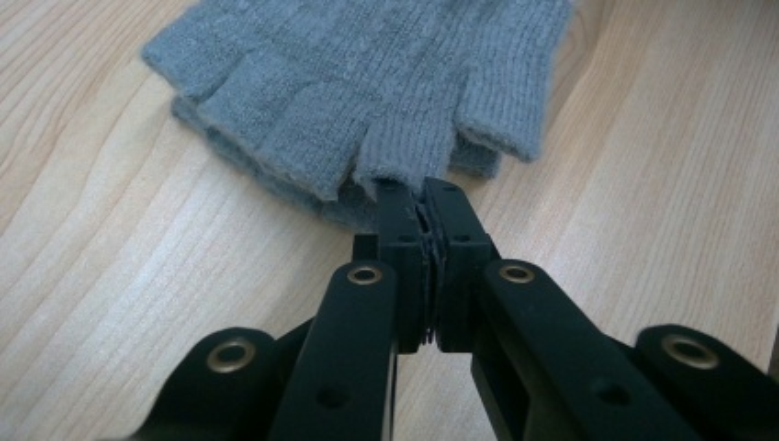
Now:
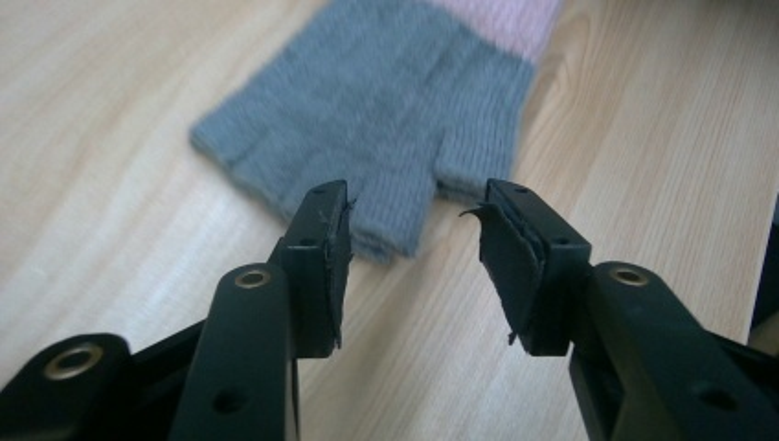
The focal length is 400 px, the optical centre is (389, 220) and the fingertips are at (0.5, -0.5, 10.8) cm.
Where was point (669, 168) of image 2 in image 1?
[696, 132]
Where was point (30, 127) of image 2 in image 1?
out of view
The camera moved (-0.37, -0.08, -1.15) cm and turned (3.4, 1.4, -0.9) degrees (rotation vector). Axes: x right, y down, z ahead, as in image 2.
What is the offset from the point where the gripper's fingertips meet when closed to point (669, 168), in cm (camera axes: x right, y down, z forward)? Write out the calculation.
Same point in image 1: (696, 132)
Lens distortion: small
Corrected for the turn = (696, 132) rotated by (-3.4, -1.4, 0.9) degrees = (679, 163)
Parallax in x = 679 - 669 = 10 px
Pixels from centre = 679 - 389 = 290 px
Depth = (focal length · move right - pixels from centre · move ahead) / parallax = (400 · (-0.37) - 290 · (-1.15)) / 10 = (-148 - (-333.5)) / 10 = 185.5 / 10 = 18.6 cm
Right of the camera ≈ 13.2 cm
Down from the camera ≈ -2.5 cm
Offset = (right, down, depth) - fingertips = (13.2, -2.5, 18.6) - (0.5, -0.5, 10.8) = (12.7, -2.0, 7.8) cm
Between the fingers? no
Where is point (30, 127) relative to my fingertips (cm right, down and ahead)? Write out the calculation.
Same point in image 1: out of view, so can't triangulate
Depth ≈ 15.7 cm
Right of the camera ≈ -14.3 cm
Down from the camera ≈ -3.7 cm
Offset = (right, down, depth) - fingertips = (-14.3, -3.7, 15.7) - (0.5, -0.5, 10.8) = (-14.8, -3.2, 4.9) cm
Between the fingers? no
